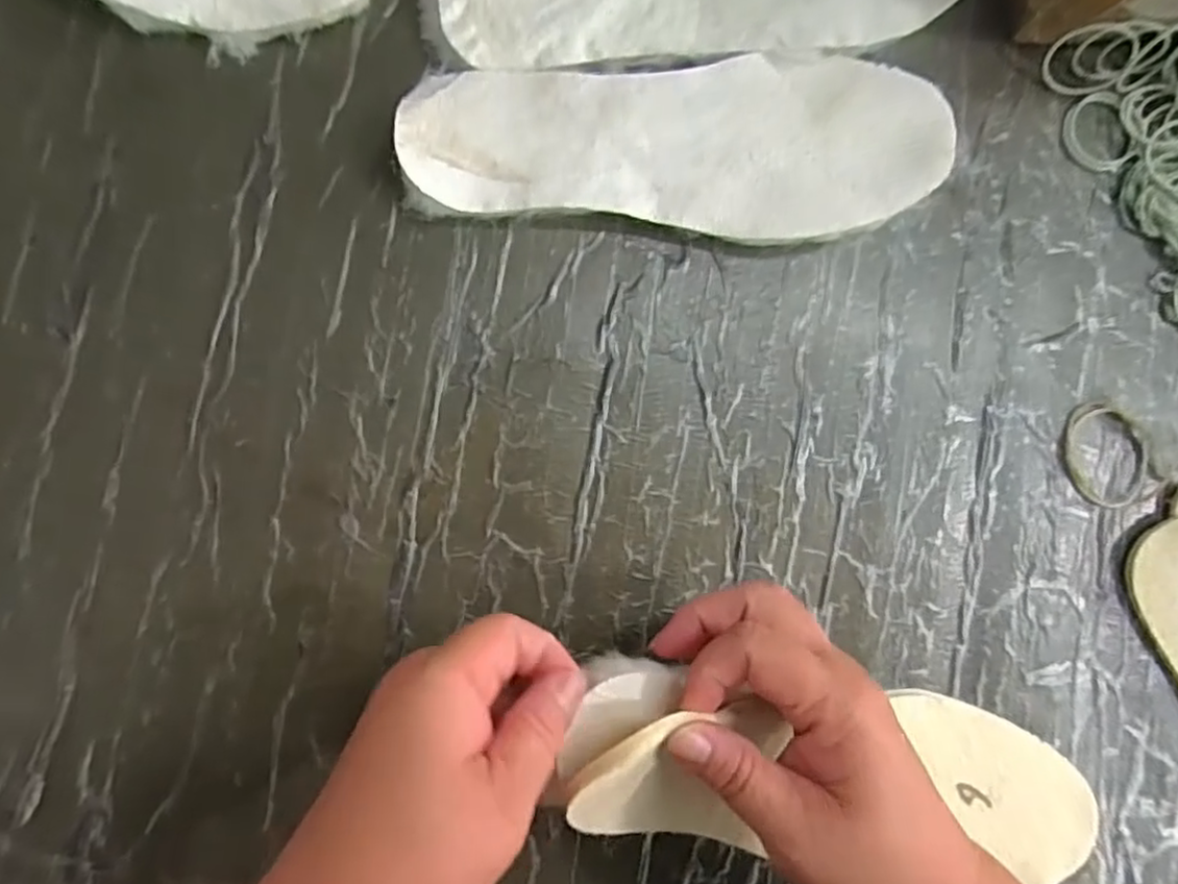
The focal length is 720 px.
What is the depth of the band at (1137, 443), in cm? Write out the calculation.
Opposite edges: (1104, 401), (1104, 508)
Real size ≈ 5.7 cm
Size in pixels = 508 - 401 = 107 px
Distance = focal length * real size / size in pixels = 720 * 5.7 / 107 = 38.4 cm
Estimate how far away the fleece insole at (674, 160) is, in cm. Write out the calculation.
Opposite edges: (394, 146), (954, 146)
Real size ≈ 27.6 cm
Size in pixels = 954 - 394 = 560 px
Distance = focal length * real size / size in pixels = 720 * 27.6 / 560 = 35.5 cm
